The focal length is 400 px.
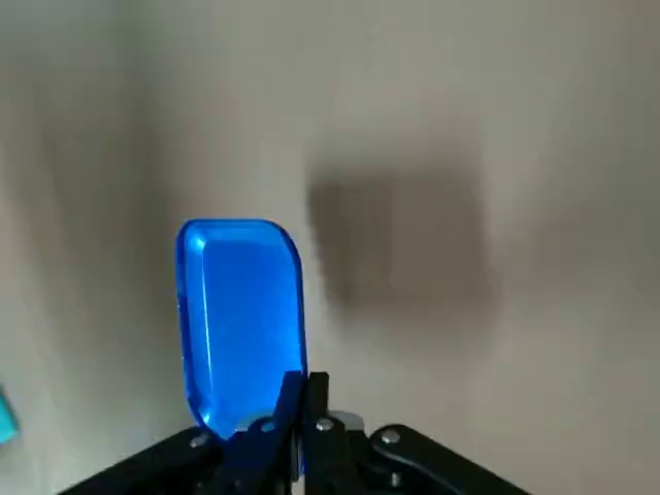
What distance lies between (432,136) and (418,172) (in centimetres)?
1.7

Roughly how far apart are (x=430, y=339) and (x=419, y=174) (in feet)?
0.28

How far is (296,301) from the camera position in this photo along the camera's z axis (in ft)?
0.52

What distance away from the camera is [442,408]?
21.1cm

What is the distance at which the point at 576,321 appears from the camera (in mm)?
165

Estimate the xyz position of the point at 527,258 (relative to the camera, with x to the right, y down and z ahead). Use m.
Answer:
(0.084, 0.004, 0.169)

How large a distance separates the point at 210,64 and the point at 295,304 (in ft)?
0.54

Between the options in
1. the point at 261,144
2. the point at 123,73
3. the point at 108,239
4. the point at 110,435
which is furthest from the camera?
the point at 110,435

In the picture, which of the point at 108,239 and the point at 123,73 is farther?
the point at 108,239

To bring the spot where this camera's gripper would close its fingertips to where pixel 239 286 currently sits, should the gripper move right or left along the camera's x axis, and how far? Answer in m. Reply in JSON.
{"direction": "left", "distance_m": 0.028}

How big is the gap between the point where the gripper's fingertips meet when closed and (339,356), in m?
0.09

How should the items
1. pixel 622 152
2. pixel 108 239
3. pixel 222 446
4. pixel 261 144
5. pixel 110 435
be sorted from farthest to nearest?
pixel 110 435 → pixel 108 239 → pixel 261 144 → pixel 622 152 → pixel 222 446

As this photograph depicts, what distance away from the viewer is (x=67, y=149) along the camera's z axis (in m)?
0.35

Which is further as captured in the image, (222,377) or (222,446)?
(222,377)

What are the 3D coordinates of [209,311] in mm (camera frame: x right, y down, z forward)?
(-49, 25, 162)

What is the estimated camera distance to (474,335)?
0.628 ft

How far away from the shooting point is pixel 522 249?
0.17 meters

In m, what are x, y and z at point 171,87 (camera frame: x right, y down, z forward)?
(-0.105, -0.107, 0.261)

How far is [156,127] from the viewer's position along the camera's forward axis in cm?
28.0

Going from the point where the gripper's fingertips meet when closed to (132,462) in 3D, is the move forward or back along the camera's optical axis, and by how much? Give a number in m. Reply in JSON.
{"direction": "back", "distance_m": 0.061}

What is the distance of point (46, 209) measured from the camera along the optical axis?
1.332 feet

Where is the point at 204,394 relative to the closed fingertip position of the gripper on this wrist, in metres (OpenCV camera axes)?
(-0.044, 0.006, 0.011)

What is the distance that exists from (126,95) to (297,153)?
16.0 cm

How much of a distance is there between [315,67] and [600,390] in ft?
0.65

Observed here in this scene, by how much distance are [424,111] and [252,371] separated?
0.14 meters

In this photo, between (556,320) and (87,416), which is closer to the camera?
(556,320)

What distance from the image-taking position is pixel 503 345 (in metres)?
0.18
